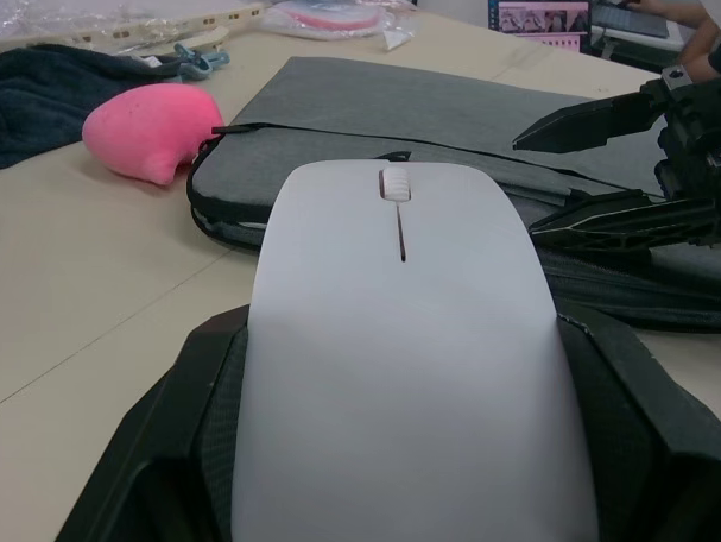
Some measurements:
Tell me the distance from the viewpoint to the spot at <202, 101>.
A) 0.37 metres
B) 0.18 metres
A)
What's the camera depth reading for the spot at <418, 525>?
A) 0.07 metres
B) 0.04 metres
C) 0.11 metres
A)
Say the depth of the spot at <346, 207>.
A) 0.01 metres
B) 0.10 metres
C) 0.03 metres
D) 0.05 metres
B)
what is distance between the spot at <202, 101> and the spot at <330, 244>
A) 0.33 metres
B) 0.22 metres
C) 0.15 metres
A)
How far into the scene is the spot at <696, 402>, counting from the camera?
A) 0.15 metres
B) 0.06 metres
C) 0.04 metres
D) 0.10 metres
B)
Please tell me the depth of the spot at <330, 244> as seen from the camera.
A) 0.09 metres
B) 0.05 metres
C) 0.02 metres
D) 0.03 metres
A)
